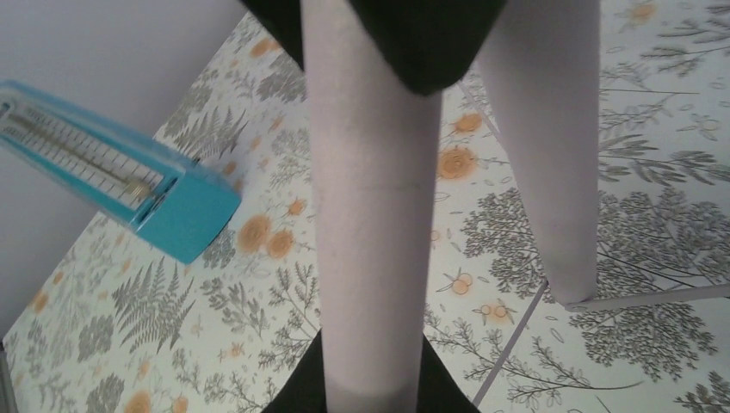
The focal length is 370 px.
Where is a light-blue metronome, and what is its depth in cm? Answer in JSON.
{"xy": [173, 201], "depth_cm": 35.5}
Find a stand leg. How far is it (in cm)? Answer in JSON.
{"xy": [374, 120], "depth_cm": 4.9}
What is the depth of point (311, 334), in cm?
8.2
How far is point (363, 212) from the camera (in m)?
0.056
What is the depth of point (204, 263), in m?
0.387
